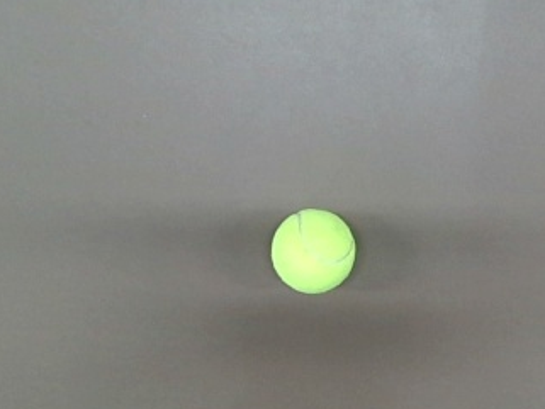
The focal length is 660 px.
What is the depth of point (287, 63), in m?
0.523
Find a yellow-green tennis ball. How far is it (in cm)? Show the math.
Position in the image: (314, 240)
Opposite edges: (272, 251), (355, 251)
Size in pixels = 355 - 272 = 83 px
Actual size: about 6.0 cm
Depth = focal length * actual size / size in pixels = 660 * 6.0 / 83 = 47.7 cm
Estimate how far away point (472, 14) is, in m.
0.517
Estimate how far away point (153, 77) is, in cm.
52.4
